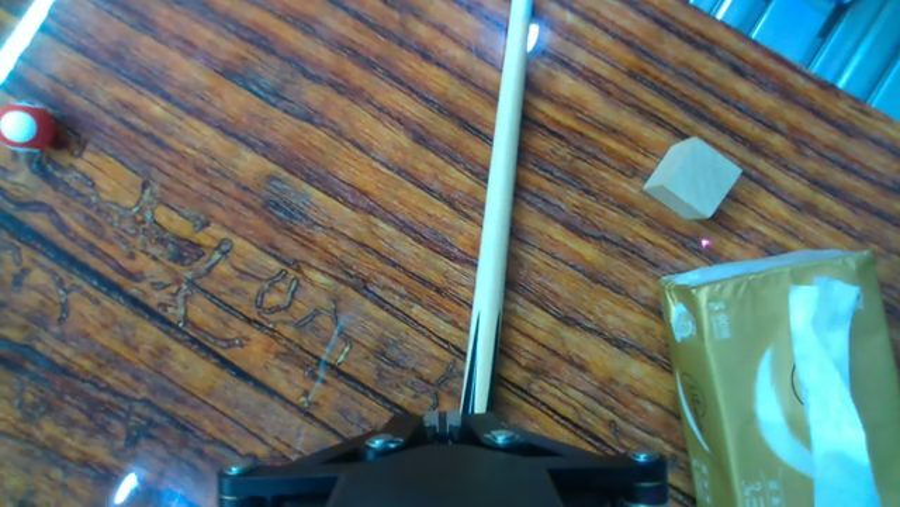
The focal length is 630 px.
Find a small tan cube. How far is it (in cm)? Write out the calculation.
Pixel: (692, 180)
Edge pixels: (662, 158), (721, 199)
Size in pixels = √((721 - 662)² + (199 - 158)²) = 72 px
Physical size ≈ 3.7 cm
Distance = focal length · physical size / size in pixels = 630 · 3.7 / 72 = 32.4 cm
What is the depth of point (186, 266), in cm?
34.0
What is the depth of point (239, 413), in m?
0.343
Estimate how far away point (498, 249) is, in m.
0.336
